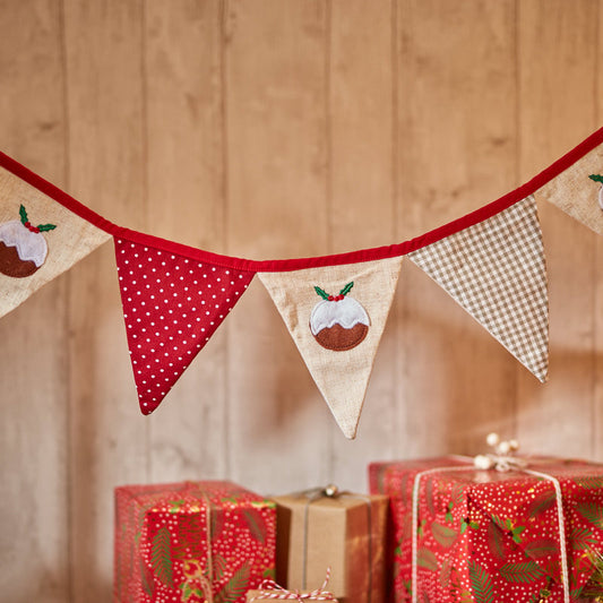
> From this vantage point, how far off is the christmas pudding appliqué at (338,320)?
46.5 inches
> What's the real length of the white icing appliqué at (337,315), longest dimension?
2.5 inches
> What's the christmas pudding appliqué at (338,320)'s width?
2.6 inches
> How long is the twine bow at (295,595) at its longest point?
3.6 inches
